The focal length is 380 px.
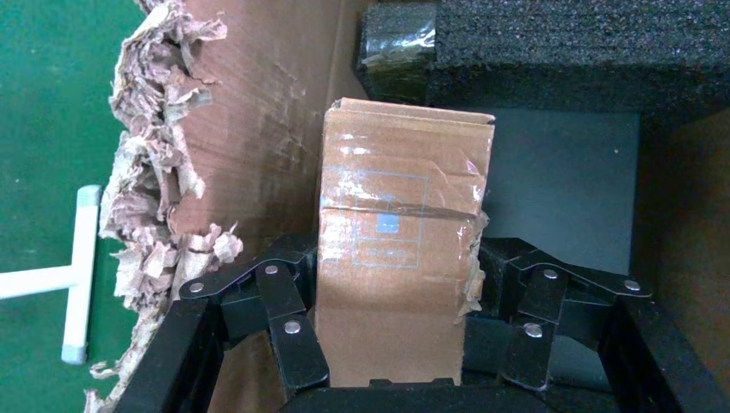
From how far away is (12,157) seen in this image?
364mm

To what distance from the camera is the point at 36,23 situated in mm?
346

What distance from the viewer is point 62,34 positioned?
0.343 metres

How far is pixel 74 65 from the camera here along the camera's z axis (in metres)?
0.344

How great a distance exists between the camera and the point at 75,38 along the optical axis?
34.1 centimetres

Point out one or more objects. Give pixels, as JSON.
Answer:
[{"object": "box", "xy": [400, 250]}]

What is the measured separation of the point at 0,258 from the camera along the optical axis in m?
0.378
